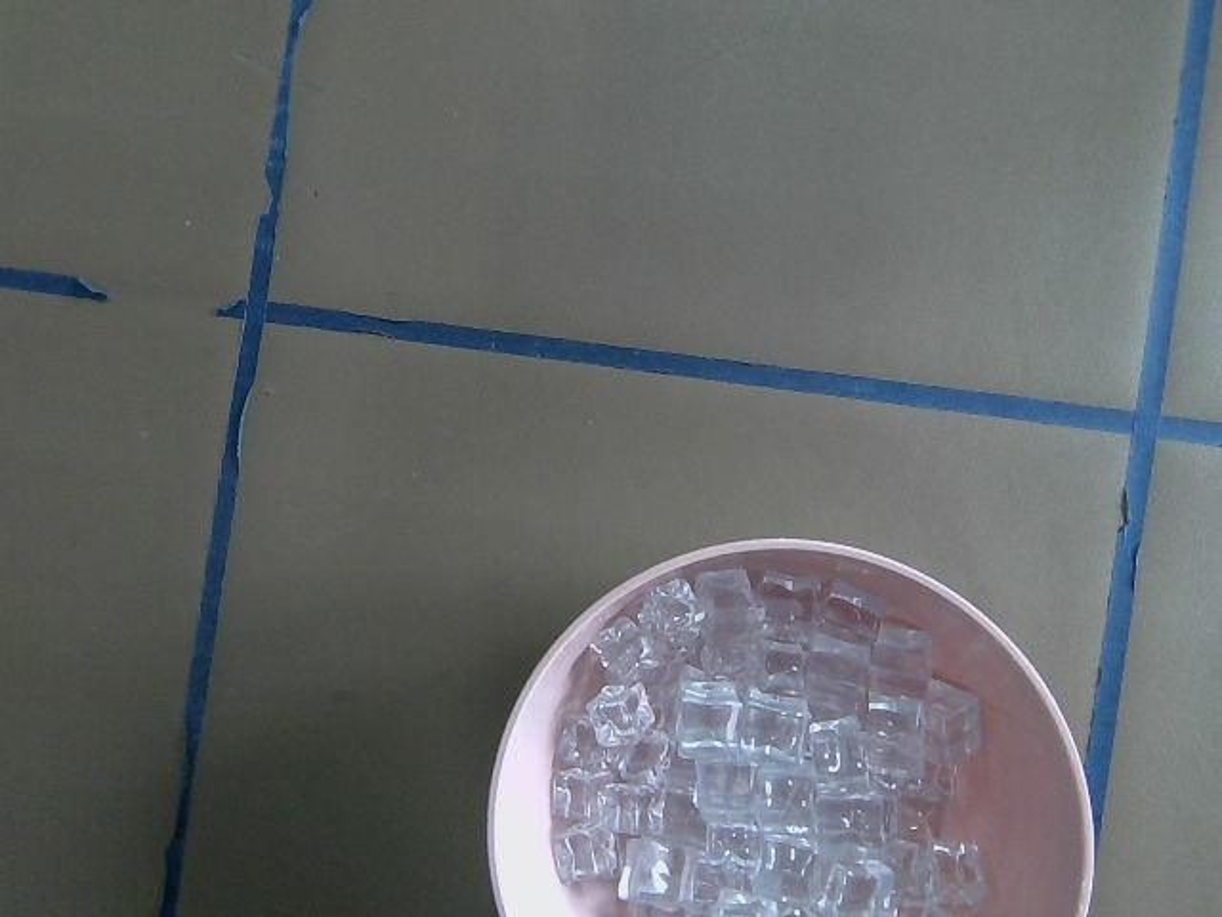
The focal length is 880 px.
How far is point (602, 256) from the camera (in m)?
0.40
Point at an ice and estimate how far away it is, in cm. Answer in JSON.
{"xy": [621, 715], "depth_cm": 34.6}
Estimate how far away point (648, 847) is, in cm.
34.6
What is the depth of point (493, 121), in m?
0.41
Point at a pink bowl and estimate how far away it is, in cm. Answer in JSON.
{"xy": [1024, 807], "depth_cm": 31.9}
